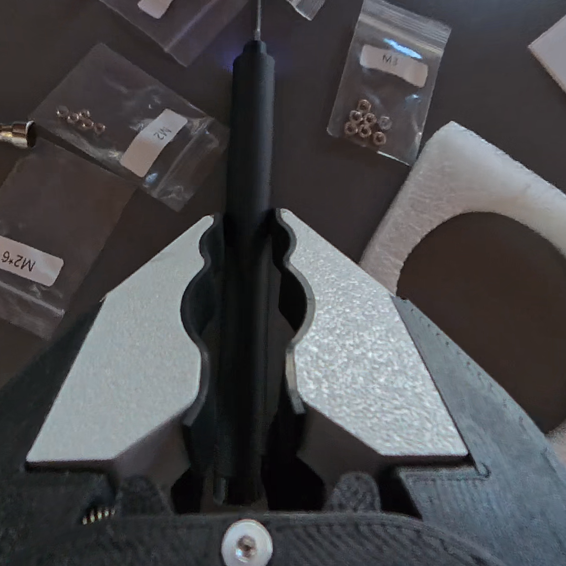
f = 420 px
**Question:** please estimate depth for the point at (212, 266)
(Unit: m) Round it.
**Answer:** Around 0.13 m

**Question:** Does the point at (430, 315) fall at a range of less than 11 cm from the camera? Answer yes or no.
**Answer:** No

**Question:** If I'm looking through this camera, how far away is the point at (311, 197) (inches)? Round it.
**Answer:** Around 6 in

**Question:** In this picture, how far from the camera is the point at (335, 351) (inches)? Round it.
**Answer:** Around 3 in

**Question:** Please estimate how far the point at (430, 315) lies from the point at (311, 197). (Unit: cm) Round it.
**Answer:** Around 7 cm

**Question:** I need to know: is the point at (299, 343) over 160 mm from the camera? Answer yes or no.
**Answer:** No

